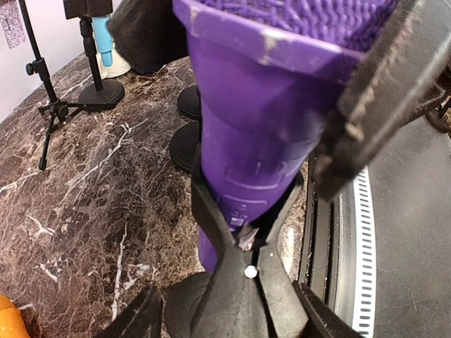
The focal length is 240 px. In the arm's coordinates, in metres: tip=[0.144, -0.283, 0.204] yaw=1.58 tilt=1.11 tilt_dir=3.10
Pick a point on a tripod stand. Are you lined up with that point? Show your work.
Tripod stand: pixel (58, 107)
Spot straight below the gripper: (225, 297)
Gap right in the image ≈ -0.293 m
Gap up in the image ≈ 0.311 m
Image right, in the arm's axes = (cos(yaw), sin(yaw)) = (cos(1.58), sin(1.58)) = (-0.009, 1.000)
Image up, in the arm's axes = (-sin(yaw), cos(yaw)) = (-1.000, -0.009)
Move = gap right × image right + gap up × image up = -0.293 × (-0.009, 1.000) + 0.311 × (-1.000, -0.009) = (-0.308, -0.296) m
New position = tip + move = (0.144, -0.283) + (-0.308, -0.296) = (-0.164, -0.579) m
Distance to move = √((-0.308)² + (-0.296)²) = 0.427 m
Lined up (within 0.02 m)? 0.427 ≥ 0.02, so no
